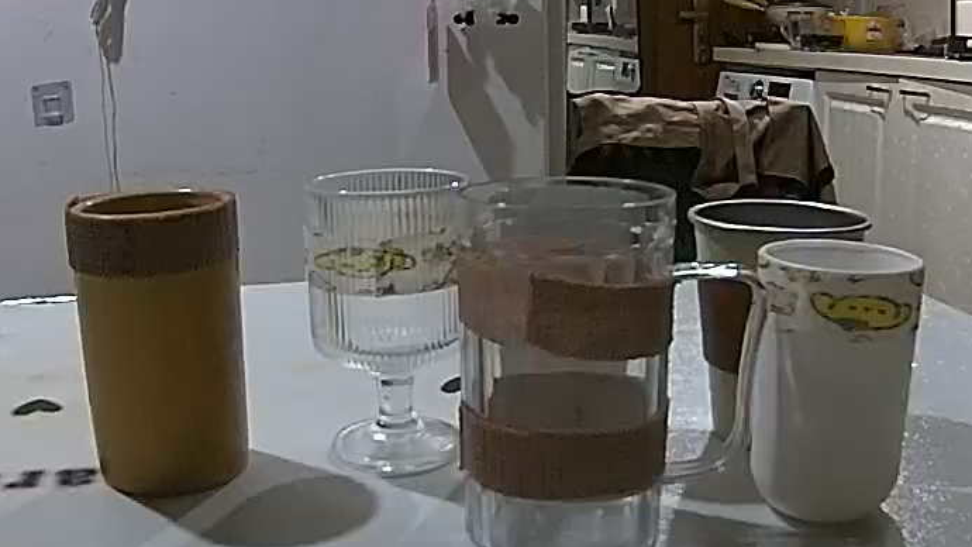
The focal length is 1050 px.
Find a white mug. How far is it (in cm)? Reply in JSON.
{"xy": [834, 378], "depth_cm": 34.9}
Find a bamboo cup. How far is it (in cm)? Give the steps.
Pixel: (158, 343)
Edges: (82, 350), (242, 339)
Size in pixels = sqrt((242 - 82)^2 + (350 - 339)^2) = 160 px
True size: about 6.6 cm
Distance = focal length * true size / size in pixels = 1050 * 6.6 / 160 = 43.3 cm
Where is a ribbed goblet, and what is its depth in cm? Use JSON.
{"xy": [390, 322], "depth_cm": 41.1}
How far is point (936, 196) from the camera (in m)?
2.116
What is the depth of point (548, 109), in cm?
133.9
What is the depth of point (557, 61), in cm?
133.3
